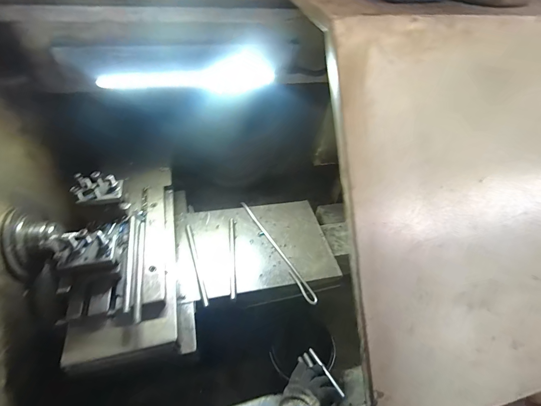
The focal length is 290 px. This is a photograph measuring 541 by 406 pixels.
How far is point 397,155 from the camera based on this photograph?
33.8 centimetres

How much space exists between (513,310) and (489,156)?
0.209 meters

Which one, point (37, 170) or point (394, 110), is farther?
point (37, 170)

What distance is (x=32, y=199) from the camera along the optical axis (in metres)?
0.656

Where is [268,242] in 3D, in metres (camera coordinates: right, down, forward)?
(-0.006, 0.115, 0.836)

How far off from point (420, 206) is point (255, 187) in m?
0.986

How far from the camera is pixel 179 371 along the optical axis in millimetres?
750

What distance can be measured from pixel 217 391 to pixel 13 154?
2.442ft

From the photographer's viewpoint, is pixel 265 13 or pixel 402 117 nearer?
pixel 402 117

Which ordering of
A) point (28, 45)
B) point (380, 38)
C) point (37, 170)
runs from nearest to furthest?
point (380, 38) < point (28, 45) < point (37, 170)

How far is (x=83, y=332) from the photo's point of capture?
1.865 ft

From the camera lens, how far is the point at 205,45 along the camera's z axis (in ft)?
2.201

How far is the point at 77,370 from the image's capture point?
528 mm

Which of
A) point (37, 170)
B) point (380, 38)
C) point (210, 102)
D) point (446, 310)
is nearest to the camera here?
point (380, 38)

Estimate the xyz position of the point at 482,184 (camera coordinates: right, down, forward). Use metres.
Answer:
(0.271, -0.024, 0.372)

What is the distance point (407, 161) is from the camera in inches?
13.51

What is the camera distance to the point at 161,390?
0.723 meters

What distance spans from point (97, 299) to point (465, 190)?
0.679 m

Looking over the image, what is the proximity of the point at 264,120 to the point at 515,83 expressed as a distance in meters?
0.917

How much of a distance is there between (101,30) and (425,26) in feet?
1.842

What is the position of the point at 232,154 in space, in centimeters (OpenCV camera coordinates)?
(-15.6, -20.0, 119.9)

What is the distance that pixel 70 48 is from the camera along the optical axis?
1.918 feet
